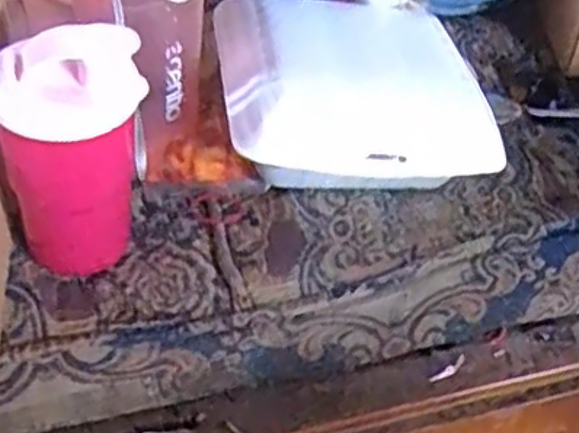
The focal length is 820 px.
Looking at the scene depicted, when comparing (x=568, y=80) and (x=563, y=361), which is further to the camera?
(x=568, y=80)

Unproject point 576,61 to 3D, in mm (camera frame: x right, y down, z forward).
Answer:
(244, -131, 678)

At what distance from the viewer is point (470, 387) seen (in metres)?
0.534

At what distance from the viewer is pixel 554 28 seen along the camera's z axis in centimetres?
68.7

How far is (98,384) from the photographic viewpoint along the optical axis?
50.0 centimetres

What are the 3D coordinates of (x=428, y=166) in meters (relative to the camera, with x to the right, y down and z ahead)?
(0.090, -0.033, 0.528)

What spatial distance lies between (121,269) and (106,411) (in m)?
0.087

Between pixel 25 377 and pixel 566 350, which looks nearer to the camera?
pixel 25 377

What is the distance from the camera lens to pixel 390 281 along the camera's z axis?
526 mm

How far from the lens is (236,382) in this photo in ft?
1.712

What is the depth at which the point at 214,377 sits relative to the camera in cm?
51.6

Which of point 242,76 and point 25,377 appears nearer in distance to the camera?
point 25,377

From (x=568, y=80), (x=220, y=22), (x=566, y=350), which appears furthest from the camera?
(x=568, y=80)

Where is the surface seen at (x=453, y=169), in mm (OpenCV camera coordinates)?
(107, -31, 531)

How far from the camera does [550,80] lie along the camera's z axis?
69.2 centimetres

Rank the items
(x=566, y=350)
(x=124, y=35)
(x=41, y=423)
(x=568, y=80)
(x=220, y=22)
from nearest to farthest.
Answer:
1. (x=124, y=35)
2. (x=41, y=423)
3. (x=566, y=350)
4. (x=220, y=22)
5. (x=568, y=80)

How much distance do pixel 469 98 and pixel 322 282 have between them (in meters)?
0.161

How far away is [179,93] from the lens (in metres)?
0.557

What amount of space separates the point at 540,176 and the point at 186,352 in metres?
0.282

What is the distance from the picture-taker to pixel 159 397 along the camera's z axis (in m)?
0.512

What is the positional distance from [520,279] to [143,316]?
0.245 meters

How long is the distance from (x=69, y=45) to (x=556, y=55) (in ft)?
1.429

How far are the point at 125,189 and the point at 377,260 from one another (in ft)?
0.544
